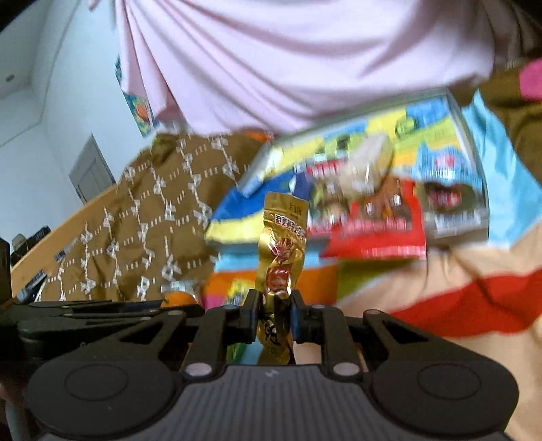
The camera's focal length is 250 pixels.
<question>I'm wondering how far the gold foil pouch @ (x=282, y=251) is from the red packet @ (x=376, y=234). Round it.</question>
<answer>9 cm</answer>
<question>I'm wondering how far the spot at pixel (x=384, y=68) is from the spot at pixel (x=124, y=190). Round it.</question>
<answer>59 cm</answer>
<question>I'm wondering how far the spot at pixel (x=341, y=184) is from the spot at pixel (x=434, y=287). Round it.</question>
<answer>13 cm</answer>
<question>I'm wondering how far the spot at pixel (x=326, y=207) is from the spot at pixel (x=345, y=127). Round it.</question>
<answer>21 cm</answer>
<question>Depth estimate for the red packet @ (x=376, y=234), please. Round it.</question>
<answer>I'd estimate 18 cm.</answer>
